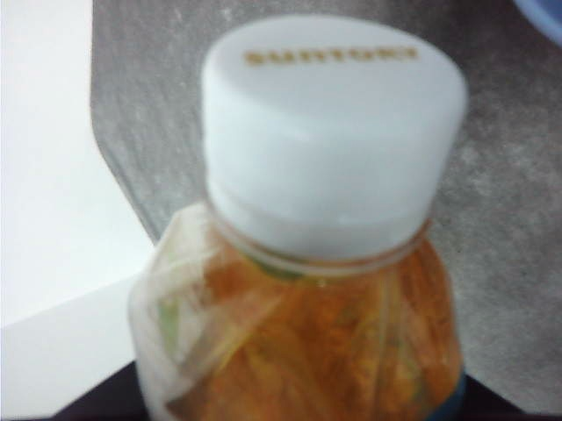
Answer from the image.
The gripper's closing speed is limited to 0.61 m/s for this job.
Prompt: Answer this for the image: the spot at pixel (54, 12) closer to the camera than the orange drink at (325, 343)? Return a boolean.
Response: False

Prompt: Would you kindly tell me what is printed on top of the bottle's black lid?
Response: The lid is actually white rather than black, and it has the word SUNTORY printed on it in gold-brown letters.

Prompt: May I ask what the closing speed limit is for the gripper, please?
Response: 0.61 m/s

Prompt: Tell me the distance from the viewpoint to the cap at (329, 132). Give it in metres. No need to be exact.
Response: 0.22

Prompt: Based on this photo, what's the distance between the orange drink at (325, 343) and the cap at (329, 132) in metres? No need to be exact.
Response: 0.14

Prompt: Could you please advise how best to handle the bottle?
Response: Grip its body gently and keep it upright.

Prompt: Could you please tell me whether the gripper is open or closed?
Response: It's hard to be certain, as only small dark parts show at the bottom edge, but they are spread apart on either side of the bottle, which suggests it is open.

